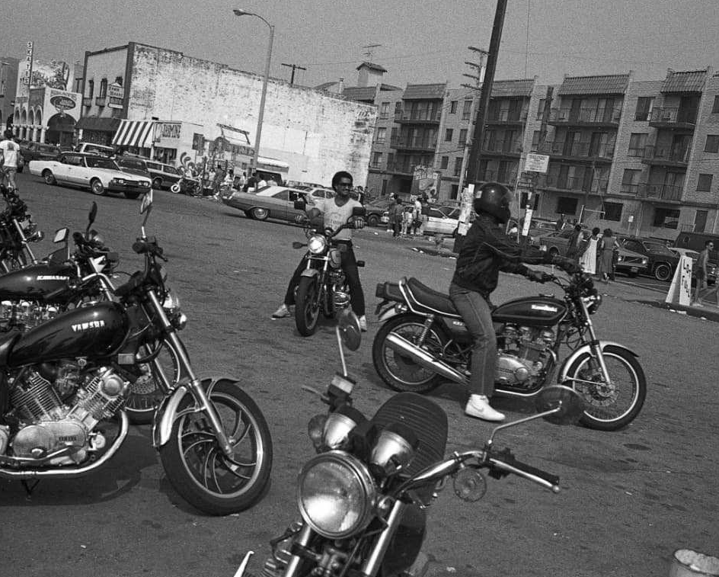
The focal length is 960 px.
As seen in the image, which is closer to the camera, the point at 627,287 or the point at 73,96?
the point at 627,287

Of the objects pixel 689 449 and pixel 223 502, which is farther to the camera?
pixel 689 449

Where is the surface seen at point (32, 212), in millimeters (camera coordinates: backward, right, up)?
(-21646, -7456, 1731)

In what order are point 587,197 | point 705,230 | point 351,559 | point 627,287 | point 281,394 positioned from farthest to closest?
1. point 587,197
2. point 705,230
3. point 627,287
4. point 281,394
5. point 351,559

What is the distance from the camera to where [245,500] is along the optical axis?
4890mm

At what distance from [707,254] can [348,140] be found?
44910 millimetres

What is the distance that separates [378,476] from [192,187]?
4463 cm

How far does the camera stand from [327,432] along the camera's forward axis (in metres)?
2.51

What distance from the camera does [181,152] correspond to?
6265 cm

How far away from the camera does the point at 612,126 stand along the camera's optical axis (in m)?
74.2

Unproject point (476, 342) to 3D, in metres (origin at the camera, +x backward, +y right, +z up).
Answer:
(-7.73, 0.93, -0.44)

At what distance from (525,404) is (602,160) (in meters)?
69.1

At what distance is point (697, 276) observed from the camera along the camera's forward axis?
122ft

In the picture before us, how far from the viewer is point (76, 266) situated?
5.73 metres

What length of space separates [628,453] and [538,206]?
7261cm

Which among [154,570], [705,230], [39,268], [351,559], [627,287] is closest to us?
[351,559]

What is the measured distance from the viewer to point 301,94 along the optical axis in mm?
74539

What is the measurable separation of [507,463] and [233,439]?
8.49 ft

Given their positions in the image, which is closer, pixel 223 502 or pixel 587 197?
pixel 223 502

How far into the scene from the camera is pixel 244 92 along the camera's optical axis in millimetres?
73171

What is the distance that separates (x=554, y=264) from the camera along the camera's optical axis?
7594 millimetres

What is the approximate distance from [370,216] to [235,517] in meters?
40.4

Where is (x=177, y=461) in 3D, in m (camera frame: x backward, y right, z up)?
(-4.71, -0.91, -0.86)
